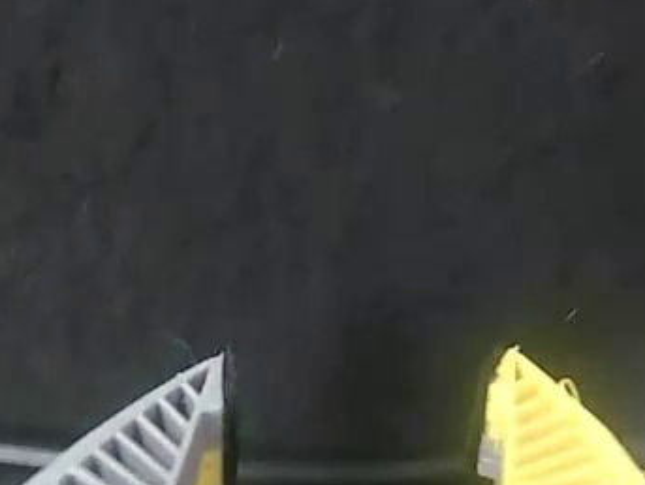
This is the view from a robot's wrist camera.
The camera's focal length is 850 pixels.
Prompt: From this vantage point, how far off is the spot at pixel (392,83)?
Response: 0.167 m

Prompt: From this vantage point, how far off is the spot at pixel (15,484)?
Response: 0.151 m

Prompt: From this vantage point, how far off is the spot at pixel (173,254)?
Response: 0.161 m

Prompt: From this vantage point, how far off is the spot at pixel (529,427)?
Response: 0.102 m

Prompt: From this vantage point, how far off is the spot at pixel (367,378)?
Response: 0.152 m

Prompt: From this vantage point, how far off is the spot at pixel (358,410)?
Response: 0.150 m

